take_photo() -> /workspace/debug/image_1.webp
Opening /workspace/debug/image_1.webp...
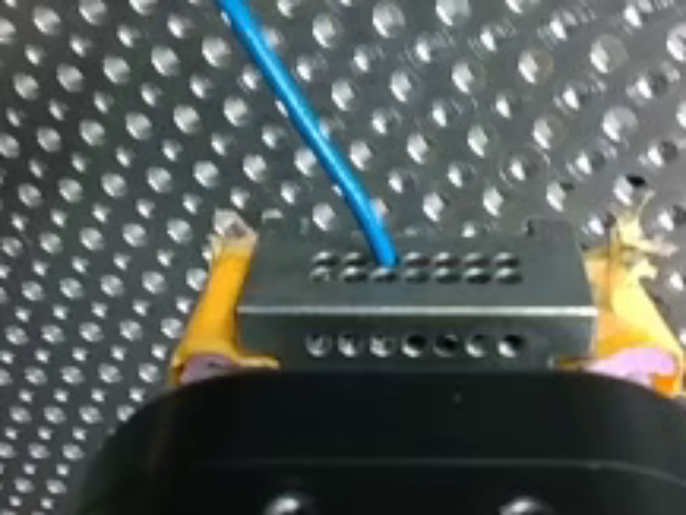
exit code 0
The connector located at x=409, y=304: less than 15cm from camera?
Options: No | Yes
Yes

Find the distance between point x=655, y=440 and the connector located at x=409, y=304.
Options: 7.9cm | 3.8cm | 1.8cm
3.8cm

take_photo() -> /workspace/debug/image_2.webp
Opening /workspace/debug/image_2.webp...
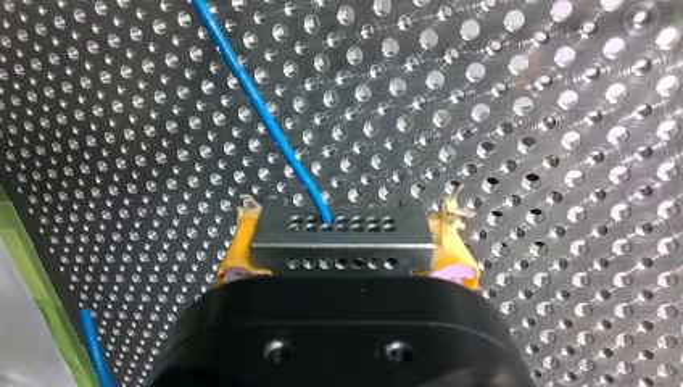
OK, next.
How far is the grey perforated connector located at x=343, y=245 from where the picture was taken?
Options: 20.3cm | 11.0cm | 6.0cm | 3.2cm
11.0cm

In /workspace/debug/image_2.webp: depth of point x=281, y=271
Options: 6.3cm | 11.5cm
11.5cm

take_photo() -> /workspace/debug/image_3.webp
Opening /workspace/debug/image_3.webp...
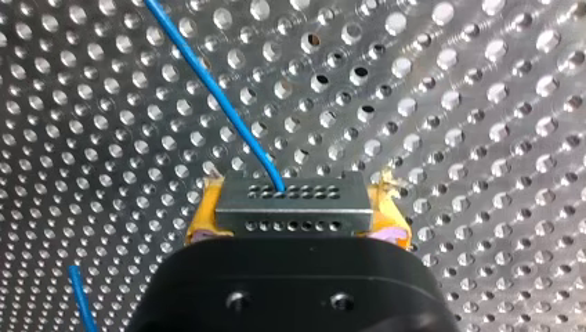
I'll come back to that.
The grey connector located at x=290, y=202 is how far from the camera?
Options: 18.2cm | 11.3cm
11.3cm

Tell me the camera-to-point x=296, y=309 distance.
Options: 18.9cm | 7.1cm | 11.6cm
7.1cm

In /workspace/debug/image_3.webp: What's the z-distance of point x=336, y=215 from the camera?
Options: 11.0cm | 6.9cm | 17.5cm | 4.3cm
11.0cm

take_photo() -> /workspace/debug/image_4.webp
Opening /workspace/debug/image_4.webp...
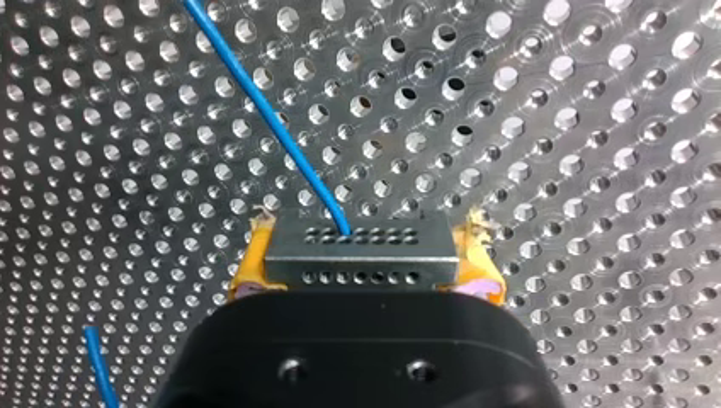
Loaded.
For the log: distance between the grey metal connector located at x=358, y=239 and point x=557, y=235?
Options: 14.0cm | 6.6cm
14.0cm

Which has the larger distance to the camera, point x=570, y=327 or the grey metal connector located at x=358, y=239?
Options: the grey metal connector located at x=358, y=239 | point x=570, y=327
point x=570, y=327

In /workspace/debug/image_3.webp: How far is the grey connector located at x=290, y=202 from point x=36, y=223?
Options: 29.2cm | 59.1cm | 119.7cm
29.2cm

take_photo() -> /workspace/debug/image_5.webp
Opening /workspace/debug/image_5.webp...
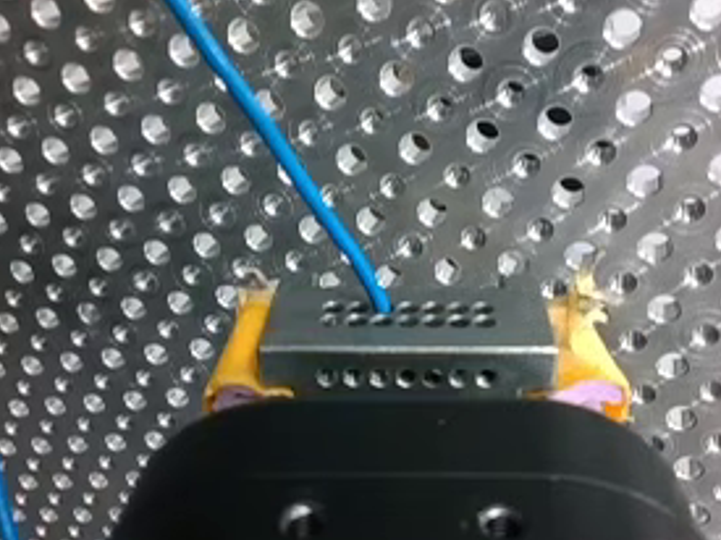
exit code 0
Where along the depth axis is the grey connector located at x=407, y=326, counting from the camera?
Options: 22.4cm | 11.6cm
11.6cm

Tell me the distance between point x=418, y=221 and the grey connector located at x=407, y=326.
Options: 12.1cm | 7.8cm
12.1cm

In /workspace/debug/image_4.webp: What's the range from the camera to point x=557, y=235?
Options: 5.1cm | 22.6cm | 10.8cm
22.6cm

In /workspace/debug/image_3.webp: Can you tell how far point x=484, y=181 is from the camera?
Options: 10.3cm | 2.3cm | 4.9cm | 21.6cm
21.6cm

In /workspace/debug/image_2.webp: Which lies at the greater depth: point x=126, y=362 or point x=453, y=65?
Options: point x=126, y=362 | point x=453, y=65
point x=126, y=362

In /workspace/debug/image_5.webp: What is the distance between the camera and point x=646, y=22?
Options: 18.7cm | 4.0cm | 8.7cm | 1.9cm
18.7cm

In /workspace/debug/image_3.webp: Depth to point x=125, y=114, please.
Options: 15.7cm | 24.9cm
24.9cm

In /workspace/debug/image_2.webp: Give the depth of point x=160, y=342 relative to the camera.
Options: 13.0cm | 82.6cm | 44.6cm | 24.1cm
44.6cm

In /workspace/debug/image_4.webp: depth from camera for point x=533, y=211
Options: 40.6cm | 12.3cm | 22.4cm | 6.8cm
22.4cm

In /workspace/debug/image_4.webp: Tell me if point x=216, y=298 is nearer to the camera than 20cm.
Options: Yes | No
No

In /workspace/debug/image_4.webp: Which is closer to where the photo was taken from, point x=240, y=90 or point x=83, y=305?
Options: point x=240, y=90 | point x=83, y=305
point x=240, y=90

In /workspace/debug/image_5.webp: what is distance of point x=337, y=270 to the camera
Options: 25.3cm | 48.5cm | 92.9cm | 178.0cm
25.3cm

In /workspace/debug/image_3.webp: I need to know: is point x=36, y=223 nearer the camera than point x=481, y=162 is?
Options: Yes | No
No

